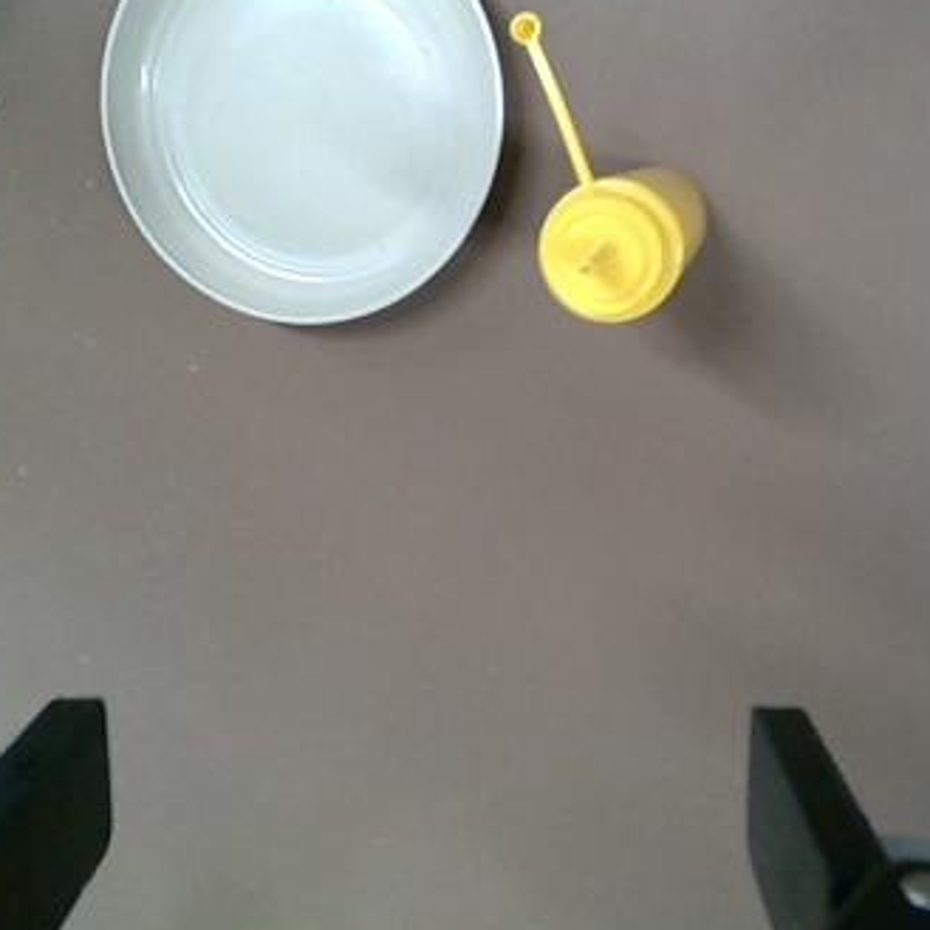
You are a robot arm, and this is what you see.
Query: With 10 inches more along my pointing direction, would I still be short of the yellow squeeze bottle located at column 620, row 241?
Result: nope
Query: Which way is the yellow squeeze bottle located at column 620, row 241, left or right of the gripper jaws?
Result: right
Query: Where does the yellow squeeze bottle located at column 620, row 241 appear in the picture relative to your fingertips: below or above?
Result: above
